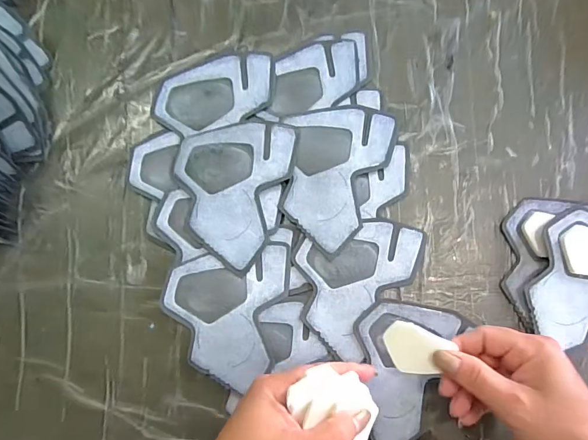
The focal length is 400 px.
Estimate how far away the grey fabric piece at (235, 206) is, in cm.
34.0
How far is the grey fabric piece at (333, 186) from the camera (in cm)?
34.4
